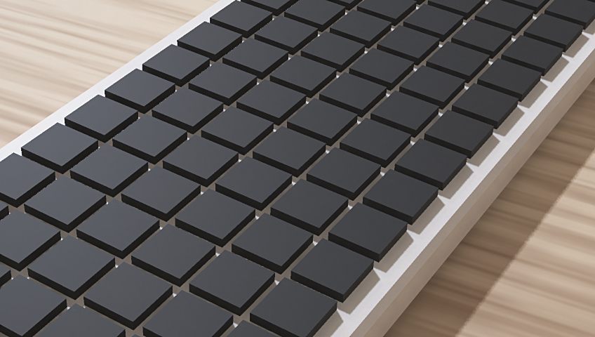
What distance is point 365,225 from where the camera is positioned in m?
0.317

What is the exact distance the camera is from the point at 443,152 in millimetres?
346

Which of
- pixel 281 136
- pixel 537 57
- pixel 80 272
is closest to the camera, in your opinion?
pixel 80 272

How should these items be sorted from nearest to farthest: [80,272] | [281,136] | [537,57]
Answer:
[80,272] → [281,136] → [537,57]

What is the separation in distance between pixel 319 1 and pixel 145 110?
0.090 m

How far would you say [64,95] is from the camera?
0.394m

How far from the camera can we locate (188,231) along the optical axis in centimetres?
31.7

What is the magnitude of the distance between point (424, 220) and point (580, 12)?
13.5 cm

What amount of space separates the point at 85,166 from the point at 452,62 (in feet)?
0.426

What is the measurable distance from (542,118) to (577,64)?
3.5cm

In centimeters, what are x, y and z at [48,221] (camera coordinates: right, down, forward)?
(-6.9, 1.5, 31.8)

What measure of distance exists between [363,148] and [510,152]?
4.6 cm

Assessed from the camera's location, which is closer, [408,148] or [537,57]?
[408,148]

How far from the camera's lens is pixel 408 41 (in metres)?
0.397

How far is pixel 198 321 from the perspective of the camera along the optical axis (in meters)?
0.285

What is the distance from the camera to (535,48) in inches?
15.60

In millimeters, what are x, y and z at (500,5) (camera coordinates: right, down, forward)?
(74, -60, 420)

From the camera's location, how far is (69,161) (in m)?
0.336

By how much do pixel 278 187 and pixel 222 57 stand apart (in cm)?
7.2

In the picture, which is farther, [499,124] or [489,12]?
[489,12]

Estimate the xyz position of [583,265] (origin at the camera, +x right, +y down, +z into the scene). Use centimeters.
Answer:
(8.3, 2.8, 33.3)

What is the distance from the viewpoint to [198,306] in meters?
0.290
